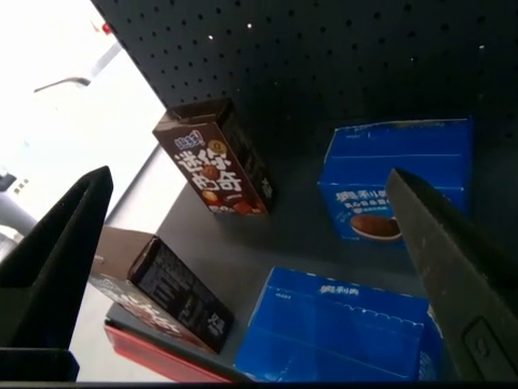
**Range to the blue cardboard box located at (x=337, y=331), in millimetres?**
219

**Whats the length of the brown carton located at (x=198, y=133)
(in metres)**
0.152

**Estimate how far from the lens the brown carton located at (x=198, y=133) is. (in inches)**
14.4

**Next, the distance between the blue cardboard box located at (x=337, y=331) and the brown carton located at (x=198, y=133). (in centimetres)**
23.3

